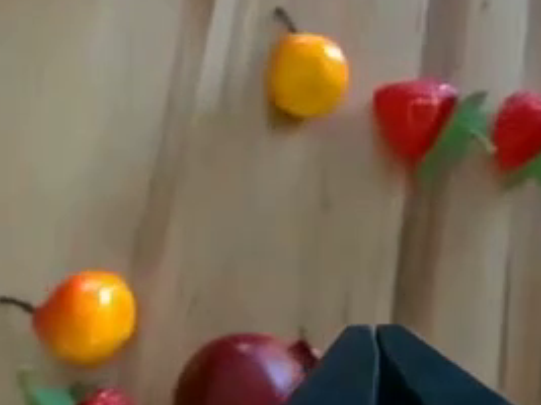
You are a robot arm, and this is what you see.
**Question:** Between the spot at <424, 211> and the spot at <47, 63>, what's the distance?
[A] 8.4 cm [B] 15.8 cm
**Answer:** [B]

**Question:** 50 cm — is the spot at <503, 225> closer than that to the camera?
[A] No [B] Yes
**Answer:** [B]

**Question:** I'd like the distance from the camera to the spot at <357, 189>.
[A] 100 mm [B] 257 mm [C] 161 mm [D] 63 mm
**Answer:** [B]

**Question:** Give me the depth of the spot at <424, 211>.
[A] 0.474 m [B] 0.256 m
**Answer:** [B]

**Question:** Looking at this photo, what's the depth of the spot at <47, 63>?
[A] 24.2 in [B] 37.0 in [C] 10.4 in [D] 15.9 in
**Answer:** [C]

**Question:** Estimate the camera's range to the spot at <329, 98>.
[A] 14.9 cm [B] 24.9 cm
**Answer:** [B]

